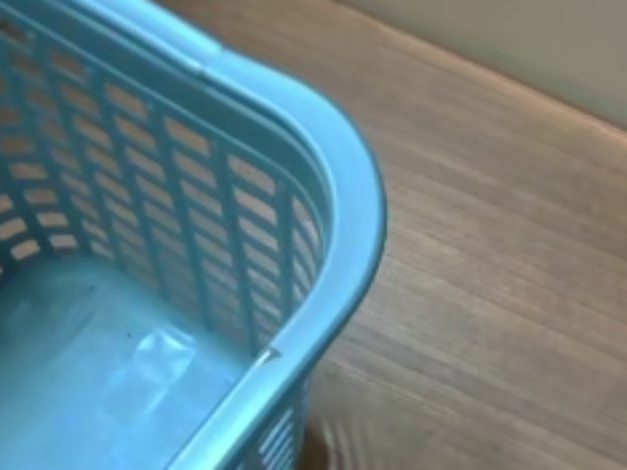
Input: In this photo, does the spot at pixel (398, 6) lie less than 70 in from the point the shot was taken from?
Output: yes
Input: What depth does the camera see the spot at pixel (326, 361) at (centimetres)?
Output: Around 57.9 cm.
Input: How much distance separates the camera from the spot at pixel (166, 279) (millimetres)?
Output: Its depth is about 550 mm.
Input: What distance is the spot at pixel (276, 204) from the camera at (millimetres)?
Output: Around 375 mm.
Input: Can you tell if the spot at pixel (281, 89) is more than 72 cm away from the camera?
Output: no
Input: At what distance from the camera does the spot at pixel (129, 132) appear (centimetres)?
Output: The spot at pixel (129, 132) sits about 42.6 cm away.
